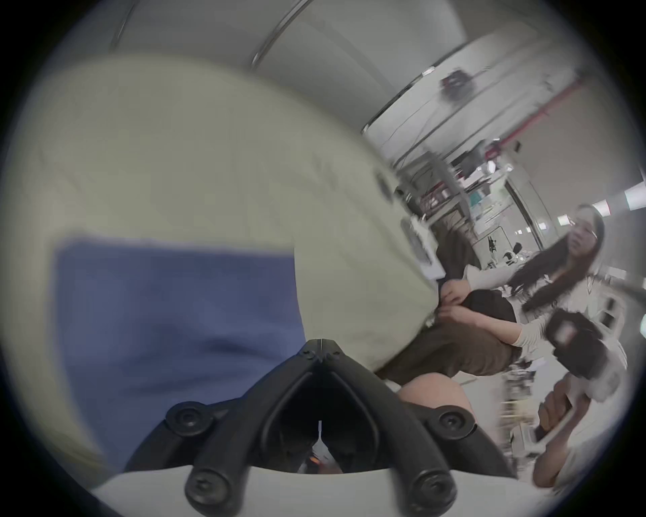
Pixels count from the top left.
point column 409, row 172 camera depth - 1.765 m
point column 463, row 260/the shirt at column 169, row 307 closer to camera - The shirt at column 169, row 307
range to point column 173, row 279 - 0.117 m
